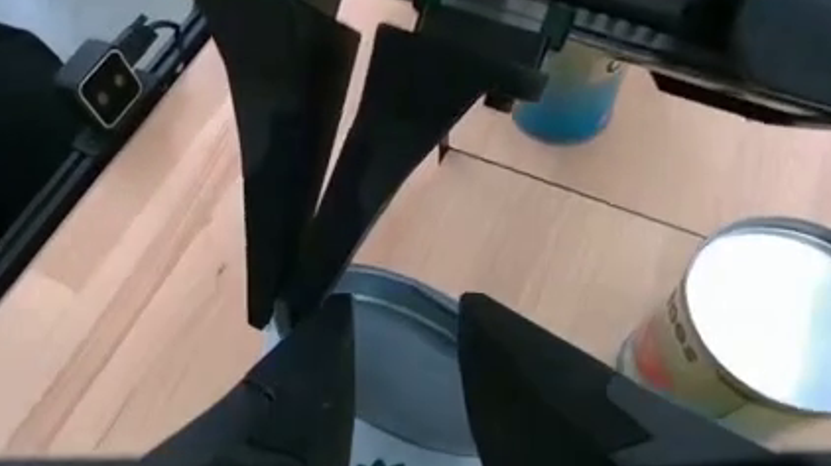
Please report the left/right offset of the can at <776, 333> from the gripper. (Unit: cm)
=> right: 12.7
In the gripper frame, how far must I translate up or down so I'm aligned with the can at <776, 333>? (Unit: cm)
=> down: 5.0
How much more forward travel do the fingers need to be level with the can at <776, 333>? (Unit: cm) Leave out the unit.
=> 8.4
